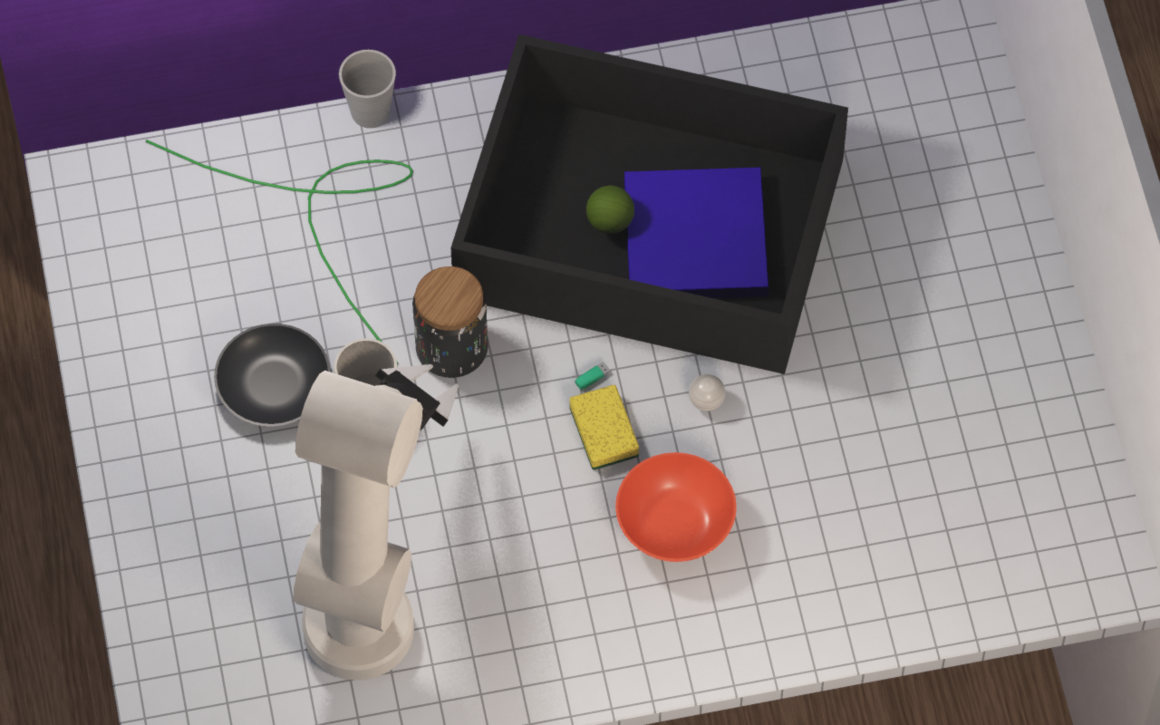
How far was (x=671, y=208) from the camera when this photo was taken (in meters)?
5.145

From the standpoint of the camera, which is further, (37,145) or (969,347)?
(37,145)

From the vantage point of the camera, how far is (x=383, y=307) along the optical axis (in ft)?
16.782

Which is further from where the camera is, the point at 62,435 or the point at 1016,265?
the point at 62,435

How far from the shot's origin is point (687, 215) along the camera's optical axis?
16.866ft

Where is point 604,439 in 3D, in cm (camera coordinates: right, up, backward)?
(2.8, -8.8, -500.6)

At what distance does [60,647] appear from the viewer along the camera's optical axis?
18.614 ft

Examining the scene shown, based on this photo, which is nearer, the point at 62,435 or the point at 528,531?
the point at 528,531

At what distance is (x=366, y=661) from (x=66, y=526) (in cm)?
100.0

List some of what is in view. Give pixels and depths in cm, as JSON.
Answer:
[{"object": "bowl", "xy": [675, 507], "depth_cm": 498.8}, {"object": "plug", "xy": [592, 376], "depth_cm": 506.0}]

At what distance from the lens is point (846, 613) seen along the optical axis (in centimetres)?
492.9

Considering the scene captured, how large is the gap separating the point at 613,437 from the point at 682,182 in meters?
0.347

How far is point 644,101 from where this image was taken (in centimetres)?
518.8

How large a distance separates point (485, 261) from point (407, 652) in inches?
18.33

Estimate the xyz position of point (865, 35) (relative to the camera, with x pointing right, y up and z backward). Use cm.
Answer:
(34.6, 39.6, -529.1)

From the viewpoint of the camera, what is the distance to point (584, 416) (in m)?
5.020

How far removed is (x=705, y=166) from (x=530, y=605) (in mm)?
611

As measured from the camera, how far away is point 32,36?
5315mm
